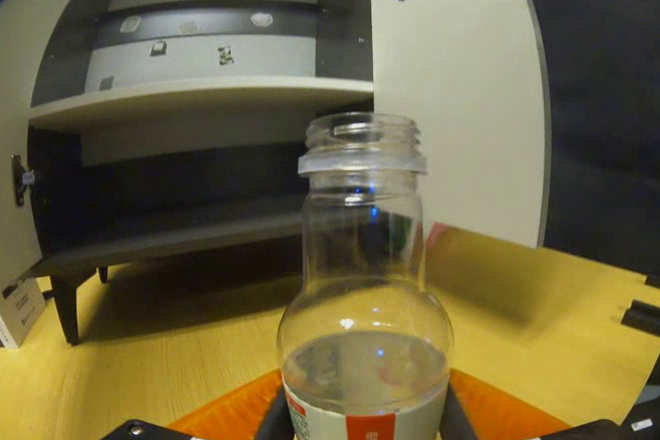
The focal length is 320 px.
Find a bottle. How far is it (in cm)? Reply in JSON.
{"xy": [365, 328], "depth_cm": 9.4}
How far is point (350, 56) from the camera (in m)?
0.462
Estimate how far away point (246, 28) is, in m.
0.497
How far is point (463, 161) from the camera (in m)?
0.307
